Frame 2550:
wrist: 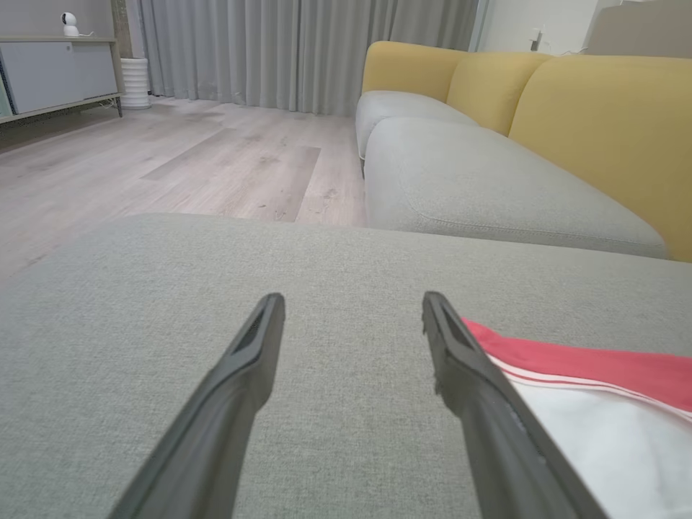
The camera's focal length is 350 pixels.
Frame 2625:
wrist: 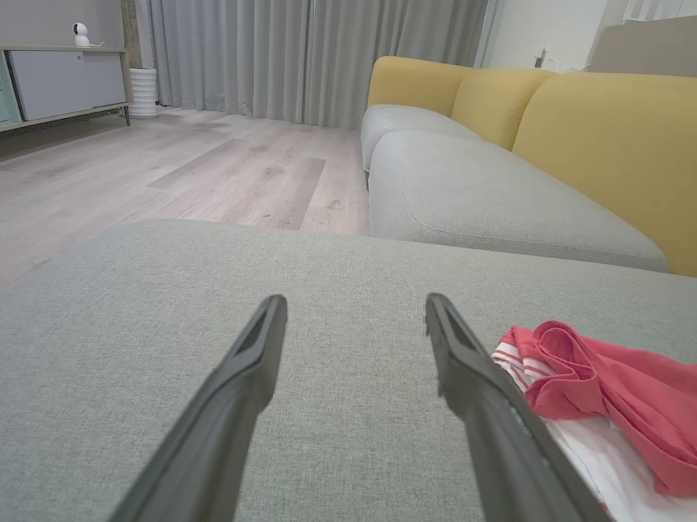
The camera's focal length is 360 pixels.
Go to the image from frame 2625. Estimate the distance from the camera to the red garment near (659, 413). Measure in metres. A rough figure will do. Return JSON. {"estimate_m": 0.20}
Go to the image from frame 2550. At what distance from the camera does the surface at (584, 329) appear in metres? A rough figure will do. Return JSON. {"estimate_m": 0.30}
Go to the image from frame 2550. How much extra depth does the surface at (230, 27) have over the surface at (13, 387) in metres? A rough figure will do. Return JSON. {"estimate_m": 3.02}
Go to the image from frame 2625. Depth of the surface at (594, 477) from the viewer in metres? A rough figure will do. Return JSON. {"estimate_m": 0.18}
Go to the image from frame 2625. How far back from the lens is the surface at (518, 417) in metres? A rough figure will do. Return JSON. {"estimate_m": 0.06}
